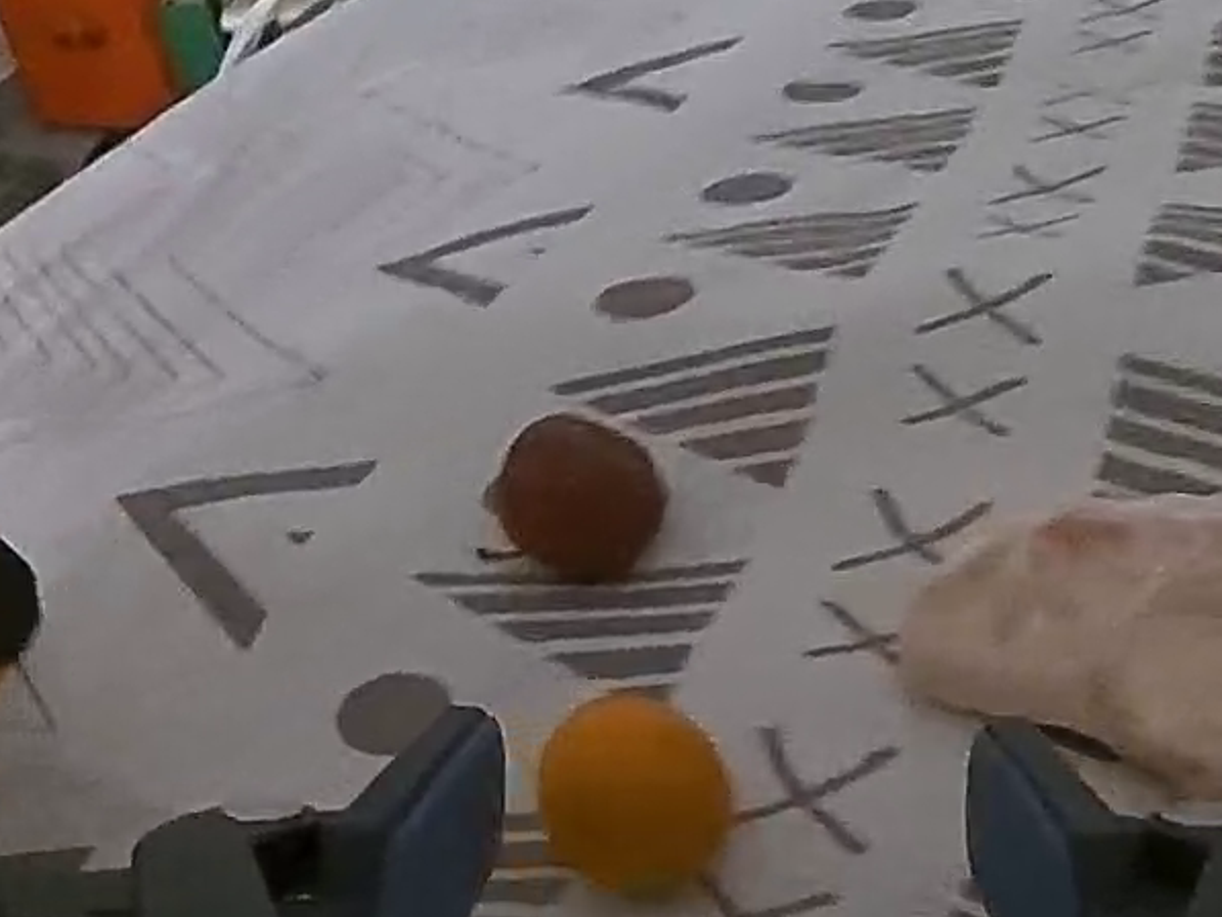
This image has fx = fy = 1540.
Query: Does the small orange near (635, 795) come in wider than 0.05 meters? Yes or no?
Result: No
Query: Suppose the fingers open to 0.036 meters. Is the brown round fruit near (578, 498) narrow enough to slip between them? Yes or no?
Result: Yes
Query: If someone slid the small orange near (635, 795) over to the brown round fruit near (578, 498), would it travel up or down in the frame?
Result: up
